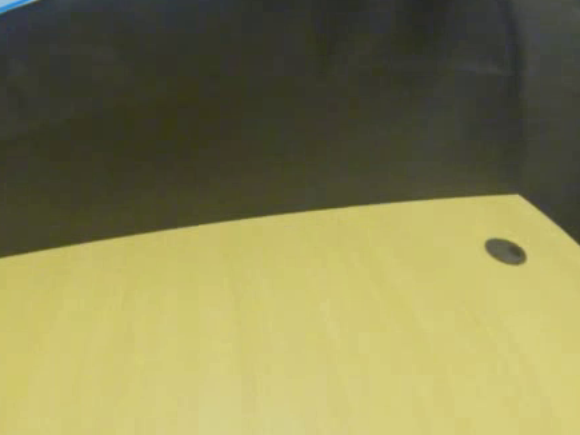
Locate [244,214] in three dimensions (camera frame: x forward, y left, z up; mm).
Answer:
(568, 60, 4)

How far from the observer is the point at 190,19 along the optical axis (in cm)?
42.4

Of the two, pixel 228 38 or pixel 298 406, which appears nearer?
pixel 298 406

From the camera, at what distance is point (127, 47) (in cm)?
42.2

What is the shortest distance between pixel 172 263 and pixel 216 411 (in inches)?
9.58

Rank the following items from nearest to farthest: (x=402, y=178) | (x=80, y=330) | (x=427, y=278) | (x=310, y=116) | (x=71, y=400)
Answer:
(x=71, y=400) → (x=80, y=330) → (x=427, y=278) → (x=310, y=116) → (x=402, y=178)

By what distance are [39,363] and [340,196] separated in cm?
43.5

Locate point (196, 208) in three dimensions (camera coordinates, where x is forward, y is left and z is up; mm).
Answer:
(551, 121, 13)

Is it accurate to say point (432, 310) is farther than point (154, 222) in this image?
No

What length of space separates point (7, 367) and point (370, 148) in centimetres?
50.9

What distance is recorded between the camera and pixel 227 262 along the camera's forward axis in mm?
475

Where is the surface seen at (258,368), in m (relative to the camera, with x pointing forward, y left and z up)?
(0.318, 0.020, -0.132)

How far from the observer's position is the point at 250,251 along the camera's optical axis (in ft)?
1.63

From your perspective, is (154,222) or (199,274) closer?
(199,274)

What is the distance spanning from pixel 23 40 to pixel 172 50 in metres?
0.17

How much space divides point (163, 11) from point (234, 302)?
35.6 centimetres

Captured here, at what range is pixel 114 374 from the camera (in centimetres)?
30.9

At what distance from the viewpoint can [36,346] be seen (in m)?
0.34

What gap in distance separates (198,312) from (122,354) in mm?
87

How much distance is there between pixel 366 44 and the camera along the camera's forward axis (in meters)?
0.48

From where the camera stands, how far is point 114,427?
0.25 meters

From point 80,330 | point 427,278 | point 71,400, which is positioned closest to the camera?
point 71,400

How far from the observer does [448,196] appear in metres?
0.61
